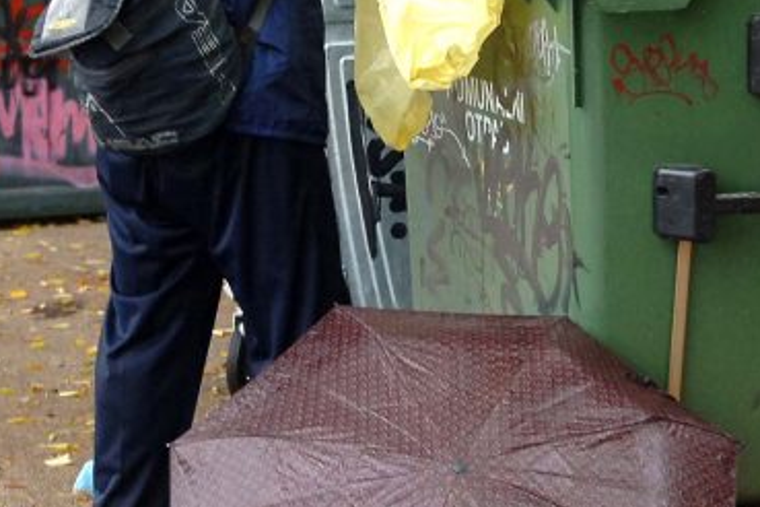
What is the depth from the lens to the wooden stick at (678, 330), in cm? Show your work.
Edge pixels: (685, 239), (674, 399)
Real size across the line of sight ≈ 28.0 cm
Size in pixels = √((685 - 674)² + (399 - 239)²) = 160 px
Focal length ≈ 2300 px
Depth = focal length · real size / size in pixels = 2300 · 28.0 / 160 = 402.5 cm
